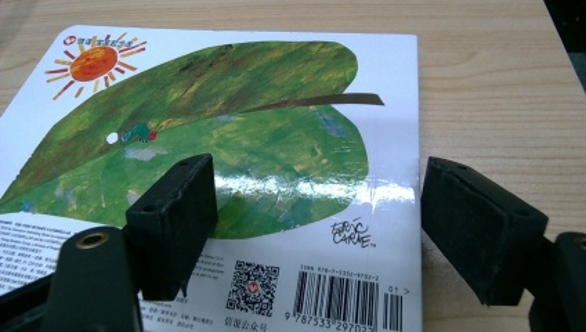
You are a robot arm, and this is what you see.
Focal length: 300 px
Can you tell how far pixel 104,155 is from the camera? Maybe 120 mm.
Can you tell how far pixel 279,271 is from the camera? Maybe 93 mm.
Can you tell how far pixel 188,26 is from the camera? Maybe 170 mm.
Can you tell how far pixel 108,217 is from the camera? Maybe 102 mm.
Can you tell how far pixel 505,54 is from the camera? Maybe 141 mm.
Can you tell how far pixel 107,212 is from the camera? Maybe 105 mm.
